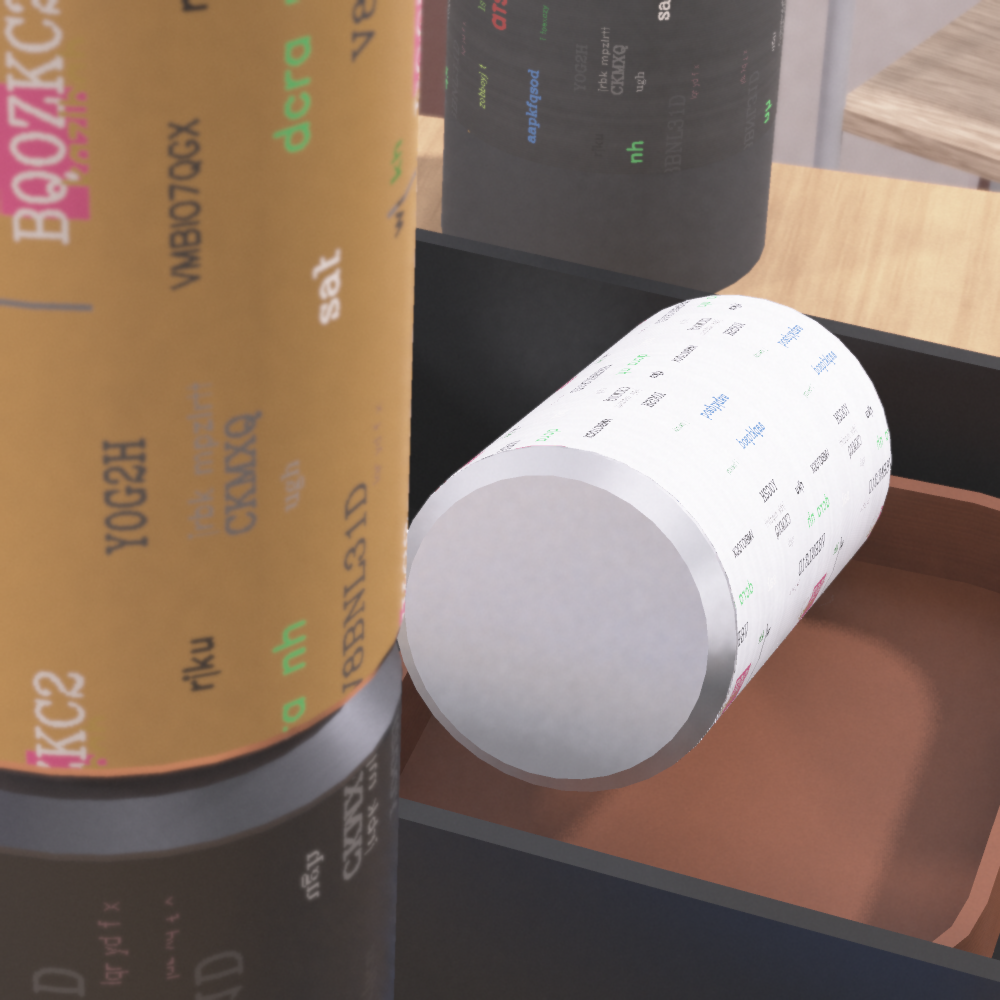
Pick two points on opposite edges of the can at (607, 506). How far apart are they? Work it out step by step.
Physical span ≈ 6.5 cm
Edges: (512, 427), (777, 647)
Span in pixels = √((777 - 512)² + (647 - 427)²) = 344 px
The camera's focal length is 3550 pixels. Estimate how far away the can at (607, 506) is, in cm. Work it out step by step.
Distance = focal length × physical span / span in pixels = 3550 × 6.5 / 344 = 67.1 cm
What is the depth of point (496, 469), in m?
0.64
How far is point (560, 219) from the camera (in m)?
0.92
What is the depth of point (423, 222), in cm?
96.3
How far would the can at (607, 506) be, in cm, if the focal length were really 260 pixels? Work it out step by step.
Distance = focal length × physical span / span in pixels = 260 × 6.5 / 344 = 4.9 cm
